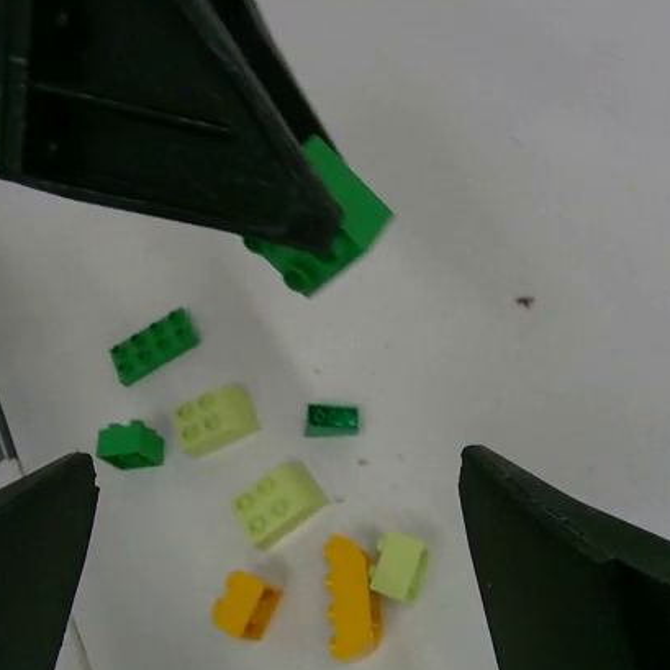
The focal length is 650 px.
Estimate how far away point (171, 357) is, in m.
0.463
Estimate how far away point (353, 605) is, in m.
0.330
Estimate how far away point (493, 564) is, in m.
0.123
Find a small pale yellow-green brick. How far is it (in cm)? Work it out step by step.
Location: (218, 416)
Endpoints: (178, 434), (253, 405)
Apparent size = √((253 − 178)² + (434 − 405)²) = 80 px
Real size ≈ 5.1 cm
Depth = focal length × real size / apparent size = 650 × 5.1 / 80 = 41.4 cm
